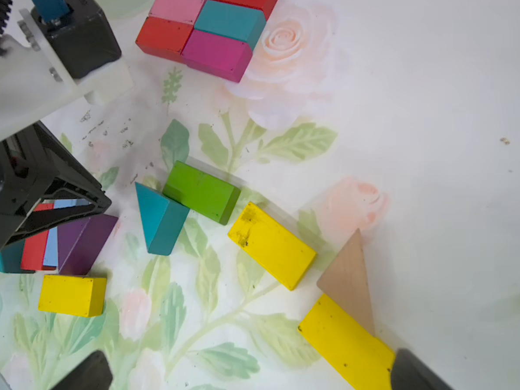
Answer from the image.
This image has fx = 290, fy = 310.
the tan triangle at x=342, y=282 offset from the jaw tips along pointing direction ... 0.070 m
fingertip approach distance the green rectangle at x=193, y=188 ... 0.149 m
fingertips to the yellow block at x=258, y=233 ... 0.117 m
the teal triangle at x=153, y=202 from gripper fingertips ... 0.157 m
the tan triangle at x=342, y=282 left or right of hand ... Right
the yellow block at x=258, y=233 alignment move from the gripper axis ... Right: 0.005 m, then down: 0.028 m
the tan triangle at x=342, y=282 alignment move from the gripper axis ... Right: 0.053 m, then down: 0.031 m
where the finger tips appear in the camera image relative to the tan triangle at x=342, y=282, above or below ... Below
